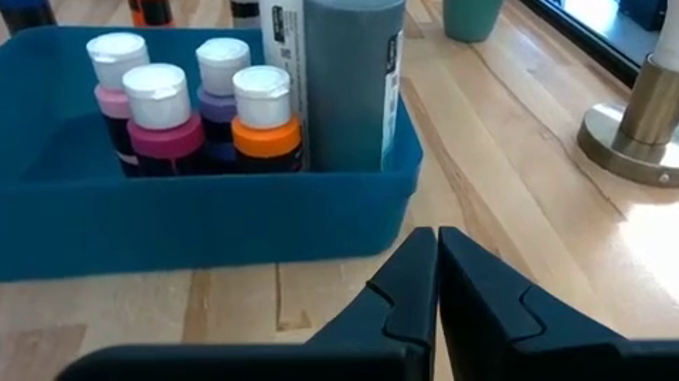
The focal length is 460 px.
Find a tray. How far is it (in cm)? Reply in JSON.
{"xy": [53, 218], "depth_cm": 20.8}
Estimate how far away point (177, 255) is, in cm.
24.1
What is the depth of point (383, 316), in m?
0.065
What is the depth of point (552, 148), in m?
0.378
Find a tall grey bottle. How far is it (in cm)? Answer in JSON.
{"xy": [352, 4], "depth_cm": 20.3}
